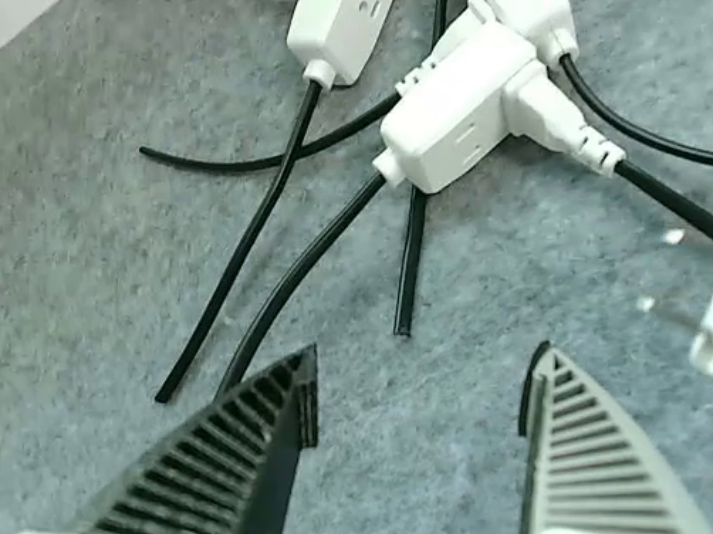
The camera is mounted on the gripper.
### Along the viewing direction, how far away is the spot at pixel <452, 181>? Tell me briefly.
Somewhere near 20.2 cm.

### If you measured straight from the spot at pixel <325, 239> to the spot at pixel <547, 17> with a ruler, what would you get? Tell me briefly.
Roughly 9.3 cm.

### For the spot at pixel <250, 419> and the spot at pixel <443, 509>, which is farther from the camera? Tell me briefly.
The spot at pixel <443, 509>, I'd say.

### What distance is the spot at pixel <547, 17> from the camera at? Tell me briefly.
About 19.1 cm.

### The spot at pixel <443, 98> or the spot at pixel <63, 429>, farther from camera? Tell me briefly.
The spot at pixel <63, 429> is more distant.

